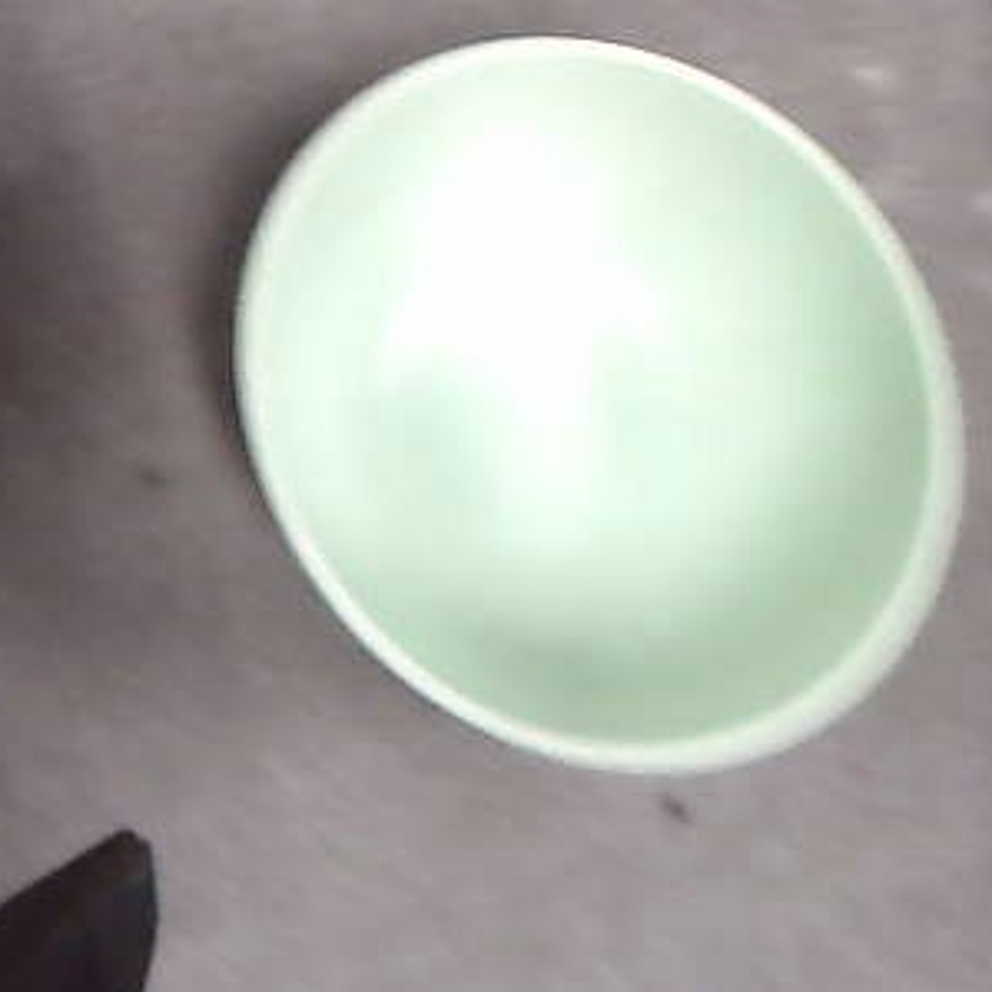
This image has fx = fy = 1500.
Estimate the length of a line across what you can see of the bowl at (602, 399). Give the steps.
True size ≈ 14.3 cm
Edges: (348, 102), (851, 706)
Size in the image = √((851 − 348)² + (706 − 102)²) = 786 px
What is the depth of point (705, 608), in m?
0.306
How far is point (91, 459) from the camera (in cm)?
29.4
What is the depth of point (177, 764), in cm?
28.5
